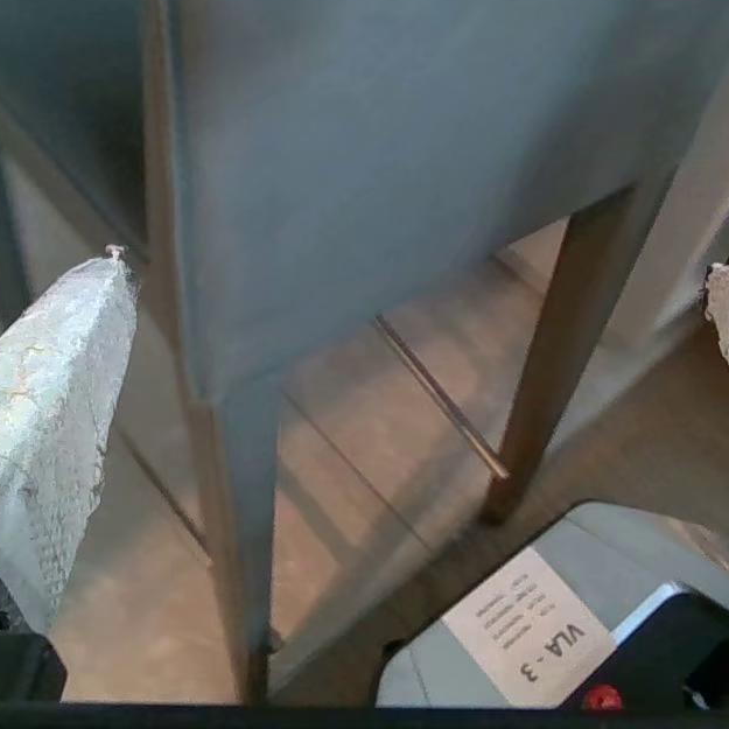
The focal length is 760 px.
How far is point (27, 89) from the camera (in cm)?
42.7
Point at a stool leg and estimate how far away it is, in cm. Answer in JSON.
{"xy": [581, 293], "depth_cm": 57.6}
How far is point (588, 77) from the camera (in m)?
0.325
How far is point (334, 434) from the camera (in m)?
0.964
